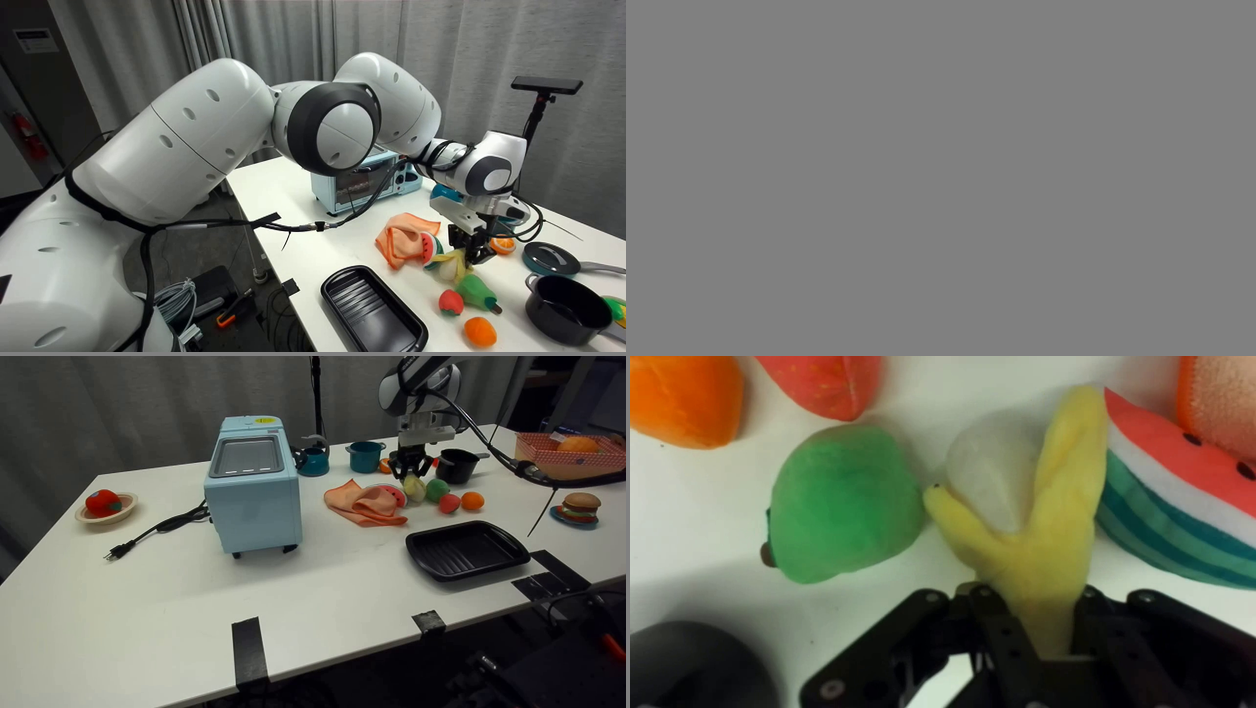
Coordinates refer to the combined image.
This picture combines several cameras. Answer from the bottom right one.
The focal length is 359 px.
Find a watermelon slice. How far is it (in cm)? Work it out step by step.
Position in the image: (1183, 493)
Opposite edges: (1142, 560), (1204, 444)
Apparent span = √((1204 − 1142)² + (560 − 444)²) = 132 px
Actual span ≈ 5.1 cm
Depth = focal length × actual span / apparent span = 359 × 5.1 / 132 = 13.9 cm
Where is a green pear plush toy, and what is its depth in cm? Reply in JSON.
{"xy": [845, 503], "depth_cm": 13.3}
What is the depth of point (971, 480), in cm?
15.4
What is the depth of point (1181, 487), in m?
0.13
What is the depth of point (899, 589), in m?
0.20
